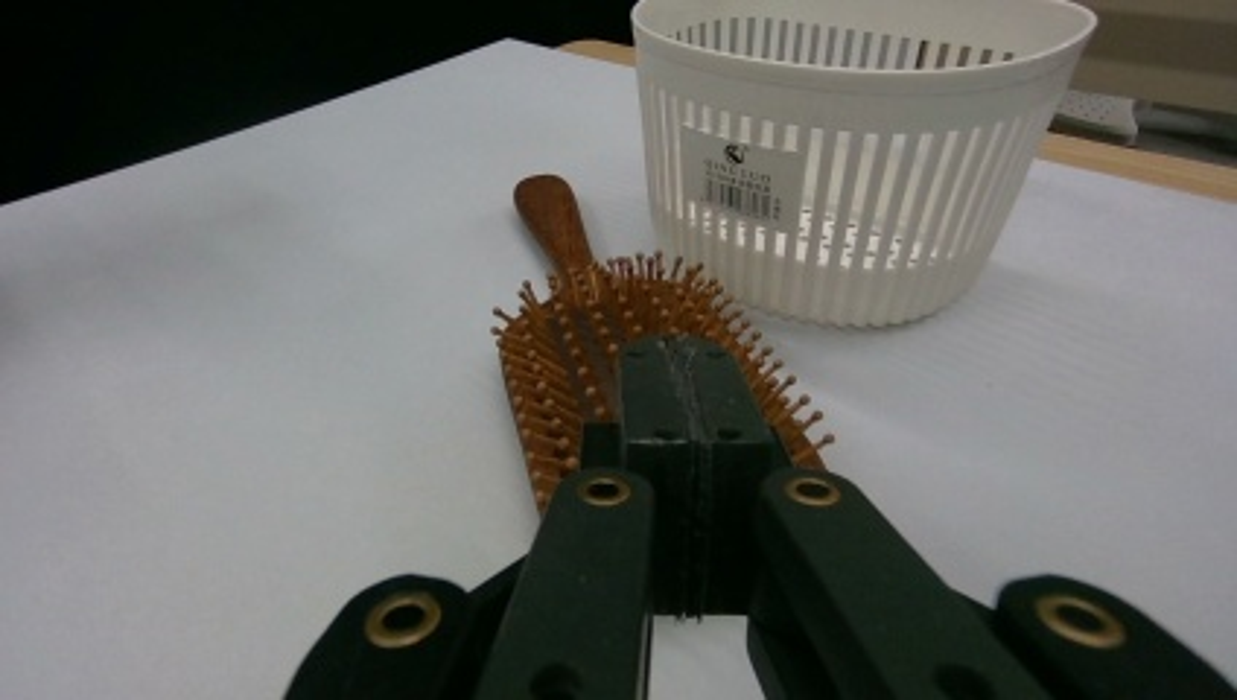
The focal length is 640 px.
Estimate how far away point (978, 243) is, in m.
0.23
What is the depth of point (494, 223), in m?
0.33
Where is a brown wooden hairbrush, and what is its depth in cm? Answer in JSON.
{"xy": [619, 298], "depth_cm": 22.1}
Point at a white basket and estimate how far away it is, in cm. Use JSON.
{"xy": [847, 115], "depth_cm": 18.9}
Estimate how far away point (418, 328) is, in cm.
26.8
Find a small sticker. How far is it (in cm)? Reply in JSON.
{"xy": [739, 176], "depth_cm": 22.1}
